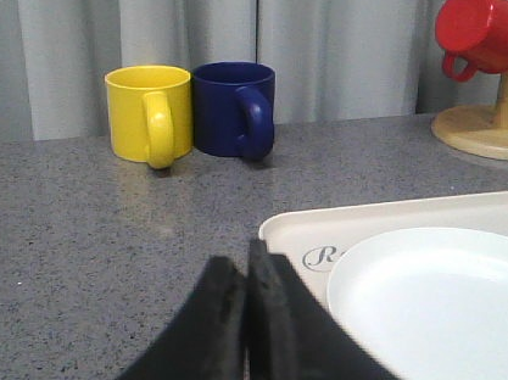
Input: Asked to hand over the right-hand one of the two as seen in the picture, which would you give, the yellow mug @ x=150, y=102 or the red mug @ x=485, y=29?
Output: the red mug
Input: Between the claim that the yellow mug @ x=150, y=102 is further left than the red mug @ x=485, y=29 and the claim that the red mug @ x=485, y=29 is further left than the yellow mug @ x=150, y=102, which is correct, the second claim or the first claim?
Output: the first claim
